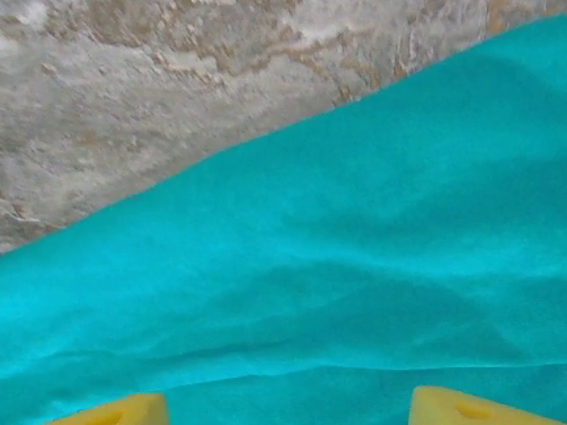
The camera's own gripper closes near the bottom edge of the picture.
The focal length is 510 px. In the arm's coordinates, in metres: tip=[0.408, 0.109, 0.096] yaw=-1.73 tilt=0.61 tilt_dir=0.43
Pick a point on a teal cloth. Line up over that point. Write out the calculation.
Teal cloth: at (482, 230)
Going straight down, the gripper lands at: (375, 339)
Error right in the image ≈ 0.034 m
Error up in the image ≈ 0.035 m
Image right, in the arm's axes = (cos(yaw), sin(yaw)) = (cos(-1.73), sin(-1.73)) = (-0.159, -0.987)
Image up, in the arm's axes = (-sin(yaw), cos(yaw)) = (0.987, -0.159)
Move = error right * image right + error up * image up = 0.034 * (-0.159, -0.987) + 0.035 * (0.987, -0.159) = (0.029, -0.039) m
Goal = tip + move = (0.408, 0.109) + (0.029, -0.039) = (0.437, 0.070) m
Distance to move = sqrt(0.029^2 + (-0.039)^2) = 0.049 m
Already lined up (within 0.02 m)? 0.049 >= 0.02, so no
